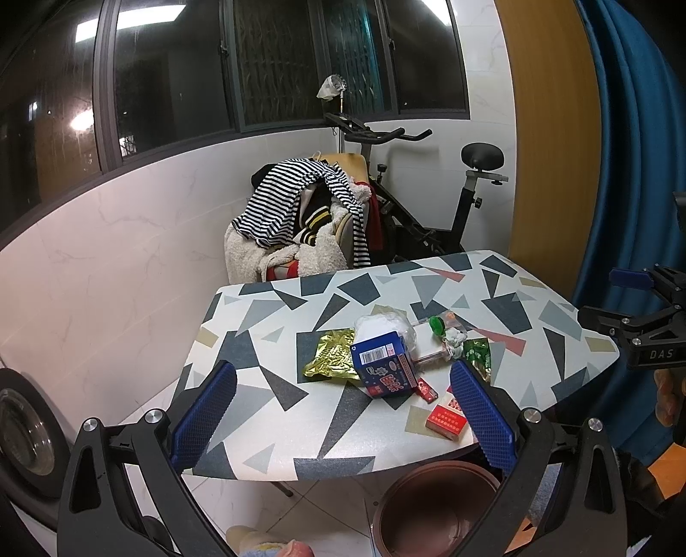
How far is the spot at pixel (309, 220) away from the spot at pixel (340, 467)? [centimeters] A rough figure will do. ~86 centimeters
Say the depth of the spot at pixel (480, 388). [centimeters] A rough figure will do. ~9 centimeters
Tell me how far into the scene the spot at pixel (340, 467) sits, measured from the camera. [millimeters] ~315 millimeters
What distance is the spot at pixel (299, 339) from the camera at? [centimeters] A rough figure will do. ~56 centimeters
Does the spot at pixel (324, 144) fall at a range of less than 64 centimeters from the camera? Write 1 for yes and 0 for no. 0
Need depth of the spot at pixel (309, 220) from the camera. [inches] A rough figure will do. ~39 inches
